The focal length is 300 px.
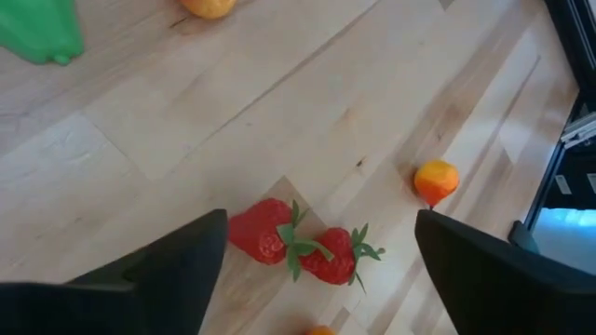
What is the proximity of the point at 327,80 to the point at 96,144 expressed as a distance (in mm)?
136

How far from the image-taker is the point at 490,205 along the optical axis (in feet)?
0.95

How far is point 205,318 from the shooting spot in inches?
5.90

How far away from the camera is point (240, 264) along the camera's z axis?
0.16 m

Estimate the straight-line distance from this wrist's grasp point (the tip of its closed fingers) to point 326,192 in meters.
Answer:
0.08

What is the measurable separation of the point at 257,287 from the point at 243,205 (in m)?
0.05

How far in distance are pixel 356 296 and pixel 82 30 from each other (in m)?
0.21

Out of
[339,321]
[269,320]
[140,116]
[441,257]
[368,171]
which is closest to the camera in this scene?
[441,257]

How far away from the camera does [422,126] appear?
9.66 inches

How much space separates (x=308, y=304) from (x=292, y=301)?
1.2 centimetres

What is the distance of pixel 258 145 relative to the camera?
6.72 inches

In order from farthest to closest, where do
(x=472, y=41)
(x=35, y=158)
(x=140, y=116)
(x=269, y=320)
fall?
(x=472, y=41)
(x=269, y=320)
(x=140, y=116)
(x=35, y=158)

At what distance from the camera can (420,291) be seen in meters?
0.23

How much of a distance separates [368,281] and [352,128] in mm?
105

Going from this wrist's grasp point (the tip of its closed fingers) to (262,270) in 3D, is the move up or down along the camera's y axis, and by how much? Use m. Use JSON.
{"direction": "down", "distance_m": 0.036}

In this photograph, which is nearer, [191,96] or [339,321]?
[191,96]

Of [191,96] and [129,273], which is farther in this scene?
[191,96]

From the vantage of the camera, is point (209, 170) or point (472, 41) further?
point (472, 41)

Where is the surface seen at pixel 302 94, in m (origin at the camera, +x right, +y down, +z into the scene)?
(0.001, -0.047, 0.188)

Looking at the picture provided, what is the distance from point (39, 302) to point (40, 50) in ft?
0.42

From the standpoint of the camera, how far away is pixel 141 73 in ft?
0.47

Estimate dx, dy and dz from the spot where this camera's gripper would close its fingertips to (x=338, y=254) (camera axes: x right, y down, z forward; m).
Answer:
(0.011, 0.027, 0.054)

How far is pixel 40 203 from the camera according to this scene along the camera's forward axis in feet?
0.40

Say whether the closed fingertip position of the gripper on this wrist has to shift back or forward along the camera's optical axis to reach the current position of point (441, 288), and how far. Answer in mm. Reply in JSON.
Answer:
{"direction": "back", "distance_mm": 19}

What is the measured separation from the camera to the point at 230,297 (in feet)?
0.52

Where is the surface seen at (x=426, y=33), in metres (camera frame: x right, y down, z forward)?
(0.109, -0.118, 0.257)

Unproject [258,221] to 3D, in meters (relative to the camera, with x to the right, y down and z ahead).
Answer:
(-0.020, 0.025, 0.146)
